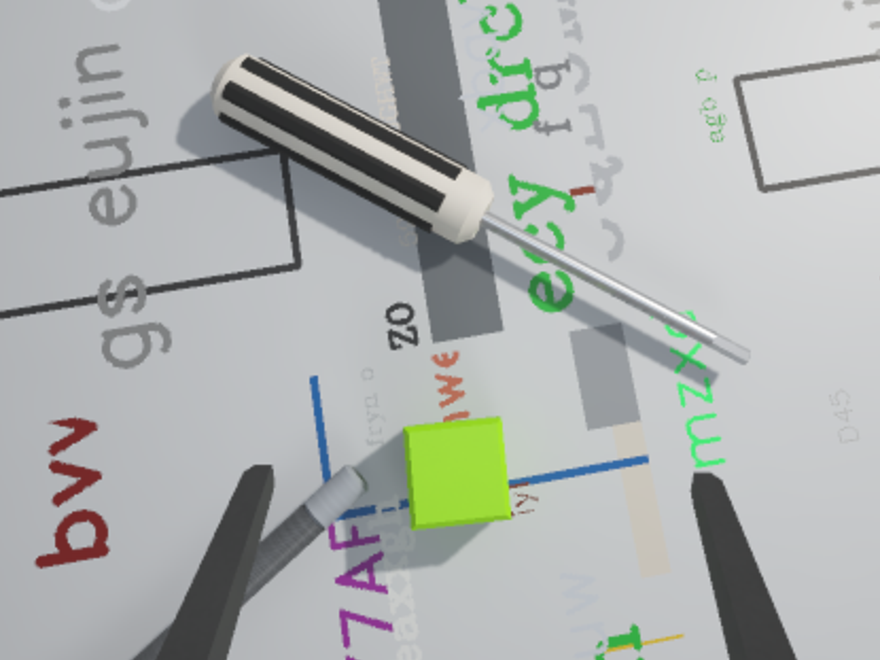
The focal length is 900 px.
**As seen by the hand camera, should the hand move up or down to line up on the pen?
Options: down | up**
down

**How far up or down in the gripper frame must the TCP shift to be aligned with the surface at x=433, y=627?
Options: down by 4 inches | up by 4 inches**
down by 4 inches

**how far ahead along the gripper direction is the block
Options: 6 inches | 3 inches**
3 inches

